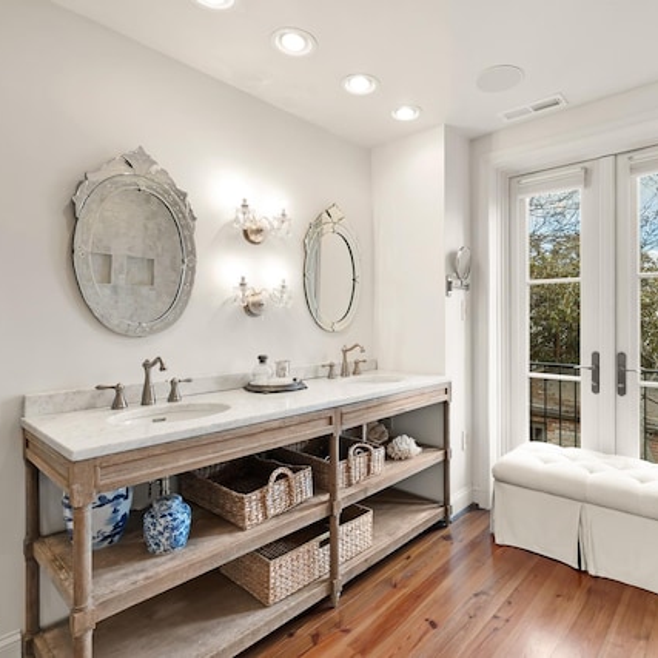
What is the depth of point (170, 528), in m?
1.518
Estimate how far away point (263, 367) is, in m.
2.185
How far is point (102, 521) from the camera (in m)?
1.541
